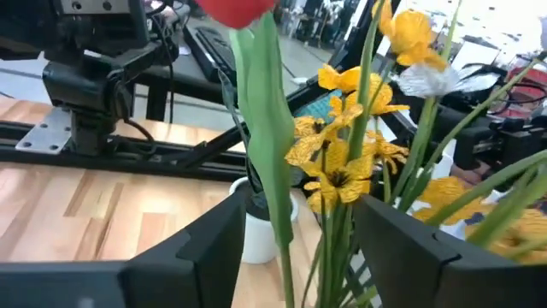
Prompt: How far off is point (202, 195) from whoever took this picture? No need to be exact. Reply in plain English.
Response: 44 cm.

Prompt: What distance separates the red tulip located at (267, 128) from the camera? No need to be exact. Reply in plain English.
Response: Depth: 12 cm.

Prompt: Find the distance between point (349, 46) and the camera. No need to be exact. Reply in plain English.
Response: Point (349, 46) sits about 40 cm away.

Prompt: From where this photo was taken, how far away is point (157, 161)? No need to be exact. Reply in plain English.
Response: Around 44 cm.

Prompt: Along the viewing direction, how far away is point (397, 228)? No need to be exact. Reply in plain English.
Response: It's roughly 7 cm from the lens.

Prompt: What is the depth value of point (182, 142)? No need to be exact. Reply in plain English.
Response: 53 cm, roughly.

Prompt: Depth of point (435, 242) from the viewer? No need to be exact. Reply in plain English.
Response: Roughly 7 cm.

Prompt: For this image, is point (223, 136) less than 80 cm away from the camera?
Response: yes

